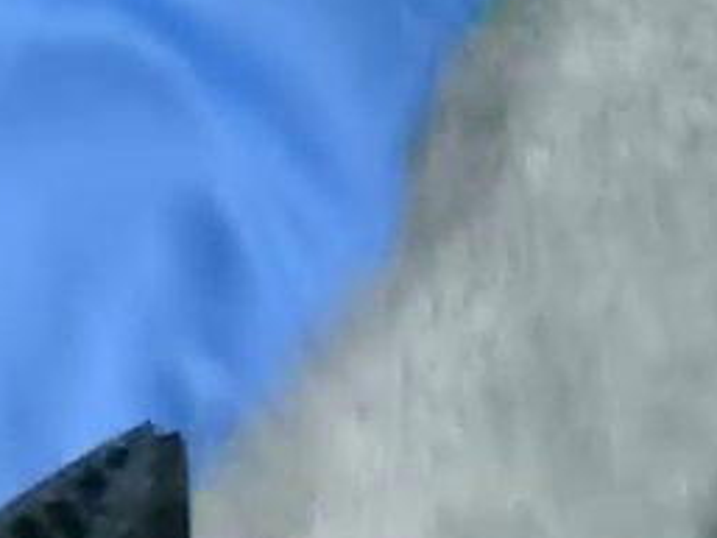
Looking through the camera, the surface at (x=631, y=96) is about 221 mm away.
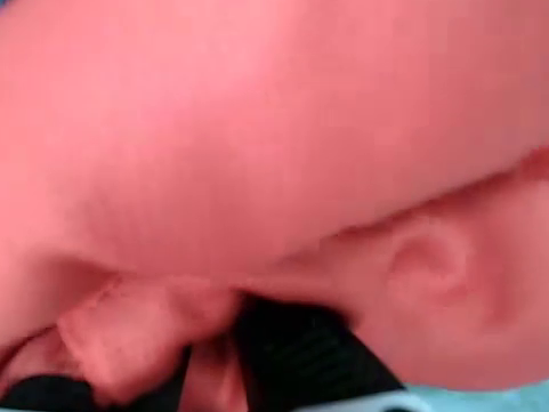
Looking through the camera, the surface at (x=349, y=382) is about 88 mm away.
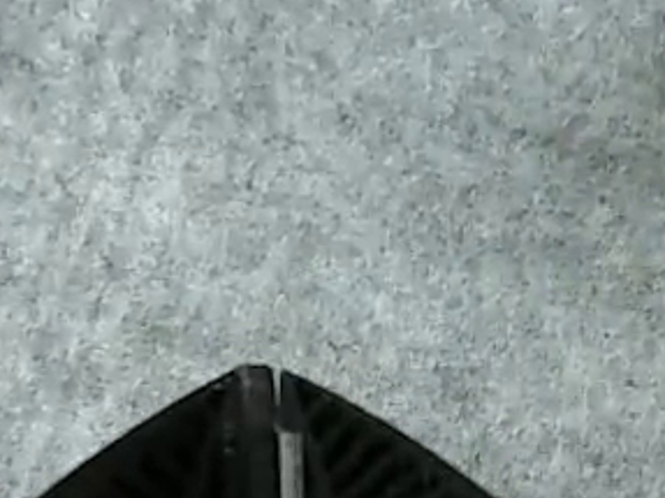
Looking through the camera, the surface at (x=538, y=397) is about 201 mm away.
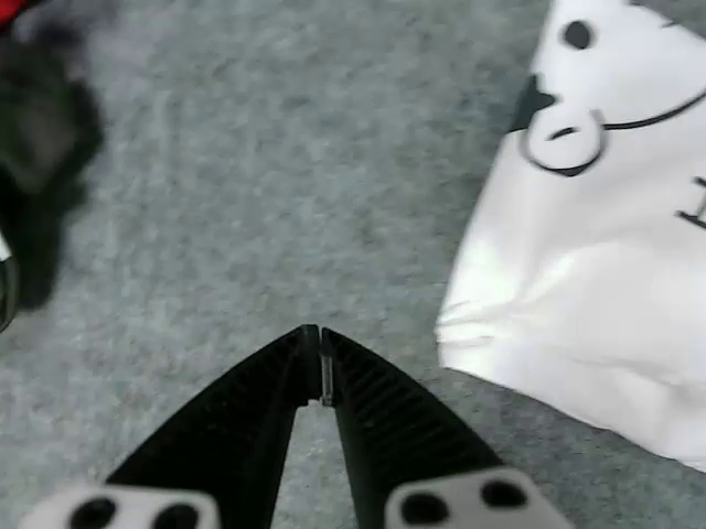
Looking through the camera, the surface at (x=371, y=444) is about 89 mm away.
